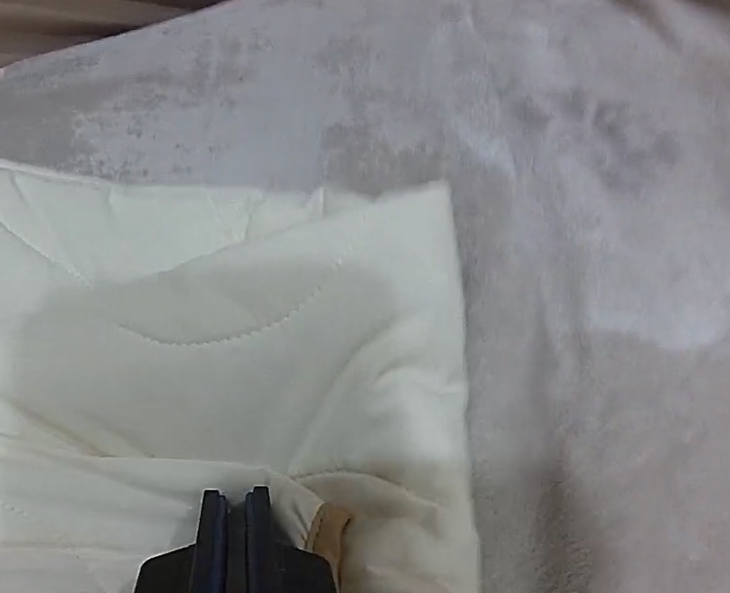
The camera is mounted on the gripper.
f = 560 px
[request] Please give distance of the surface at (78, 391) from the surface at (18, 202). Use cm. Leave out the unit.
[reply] 8.1
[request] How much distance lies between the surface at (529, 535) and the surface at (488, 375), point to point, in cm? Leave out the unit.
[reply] 4.4
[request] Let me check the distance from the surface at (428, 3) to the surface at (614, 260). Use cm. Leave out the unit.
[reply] 18.4
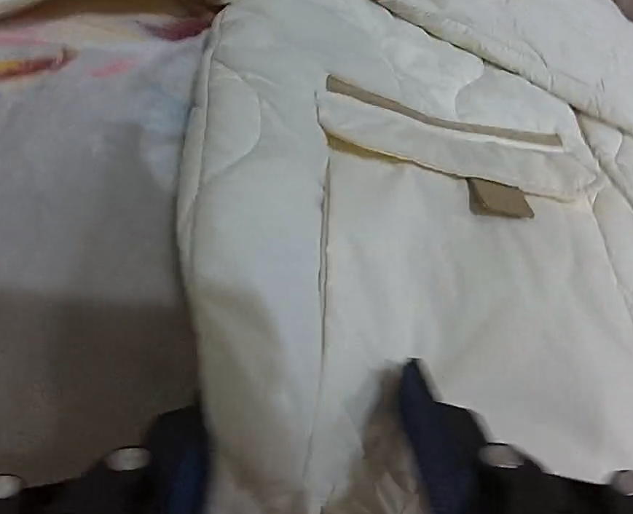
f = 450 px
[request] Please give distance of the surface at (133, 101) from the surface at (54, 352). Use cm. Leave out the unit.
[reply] 10.8
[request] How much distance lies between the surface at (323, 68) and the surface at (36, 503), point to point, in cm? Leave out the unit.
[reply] 17.4
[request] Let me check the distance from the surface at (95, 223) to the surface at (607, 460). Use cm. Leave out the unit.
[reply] 18.4
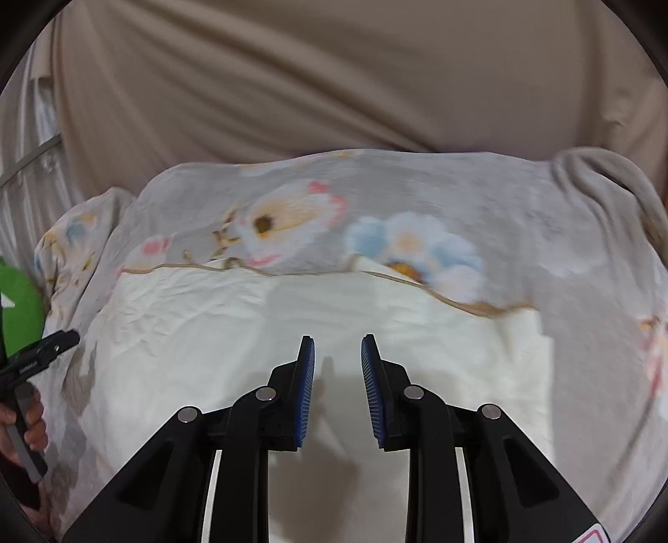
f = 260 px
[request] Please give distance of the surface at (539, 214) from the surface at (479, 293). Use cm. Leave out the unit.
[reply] 18.1
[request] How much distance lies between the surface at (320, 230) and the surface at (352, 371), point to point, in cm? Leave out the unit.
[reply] 20.7
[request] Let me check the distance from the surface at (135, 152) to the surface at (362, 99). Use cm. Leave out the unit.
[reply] 62.3
